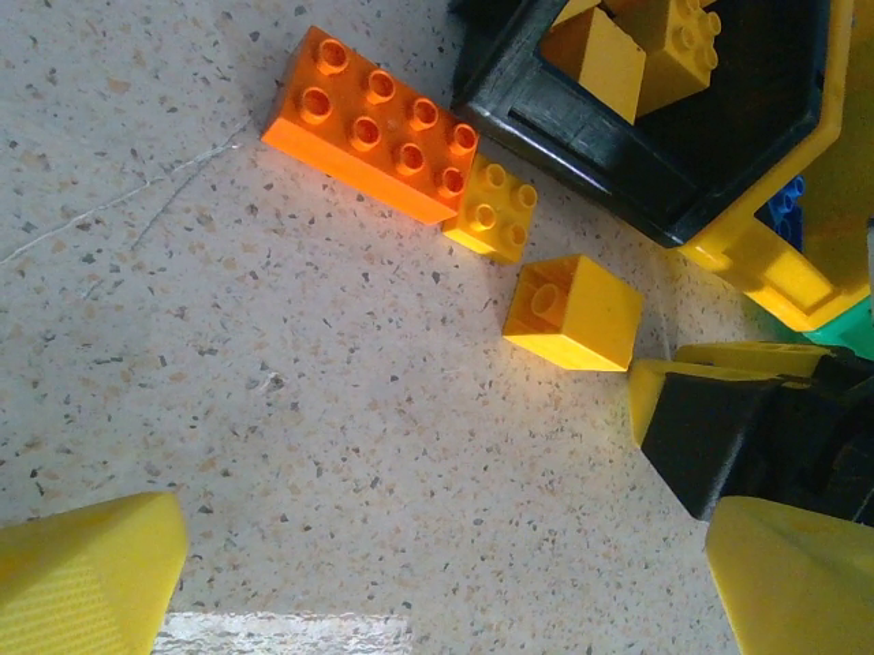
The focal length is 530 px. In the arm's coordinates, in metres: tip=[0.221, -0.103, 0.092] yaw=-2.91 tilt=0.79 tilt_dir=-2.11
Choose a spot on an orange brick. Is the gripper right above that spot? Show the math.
Orange brick: at (370, 126)
Going straight down, the gripper lands at: (289, 453)
Gap right in the picture ≈ 0.015 m
Gap up in the picture ≈ 0.097 m
Picture right, in the arm's axes = (cos(yaw), sin(yaw)) = (cos(-2.91), sin(-2.91)) = (-0.973, -0.230)
Picture up, in the arm's axes = (-sin(yaw), cos(yaw)) = (0.230, -0.973)
Move = gap right * picture right + gap up * picture up = 0.015 * (-0.973, -0.230) + 0.097 * (0.230, -0.973) = (0.008, -0.098) m
New position = tip + move = (0.221, -0.103) + (0.008, -0.098) = (0.229, -0.201) m
Distance to move = sqrt(0.008^2 + (-0.098)^2) = 0.098 m
Lined up (within 0.02 m)? 0.098 >= 0.02, so no
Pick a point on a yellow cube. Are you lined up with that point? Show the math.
Yellow cube: at (575, 314)
Going straight down, the gripper lands at: (289, 453)
Gap right in the picture ≈ 0.090 m
Gap up in the picture ≈ 0.045 m
Picture right, in the arm's axes = (cos(yaw), sin(yaw)) = (cos(-2.91), sin(-2.91)) = (-0.973, -0.230)
Picture up, in the arm's axes = (-sin(yaw), cos(yaw)) = (0.230, -0.973)
Move = gap right * picture right + gap up * picture up = 0.090 * (-0.973, -0.230) + 0.045 * (0.230, -0.973) = (-0.077, -0.064) m
New position = tip + move = (0.221, -0.103) + (-0.077, -0.064) = (0.144, -0.167) m
Distance to move = sqrt((-0.077)^2 + (-0.064)^2) = 0.100 m
Lined up (within 0.02 m)? 0.100 >= 0.02, so no
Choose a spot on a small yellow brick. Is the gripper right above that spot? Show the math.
Small yellow brick: at (492, 212)
Going straight down, the gripper lands at: (289, 453)
Gap right in the picture ≈ 0.066 m
Gap up in the picture ≈ 0.081 m
Picture right, in the arm's axes = (cos(yaw), sin(yaw)) = (cos(-2.91), sin(-2.91)) = (-0.973, -0.230)
Picture up, in the arm's axes = (-sin(yaw), cos(yaw)) = (0.230, -0.973)
Move = gap right * picture right + gap up * picture up = 0.066 * (-0.973, -0.230) + 0.081 * (0.230, -0.973) = (-0.046, -0.094) m
New position = tip + move = (0.221, -0.103) + (-0.046, -0.094) = (0.175, -0.197) m
Distance to move = sqrt((-0.046)^2 + (-0.094)^2) = 0.105 m
Lined up (within 0.02 m)? 0.105 >= 0.02, so no
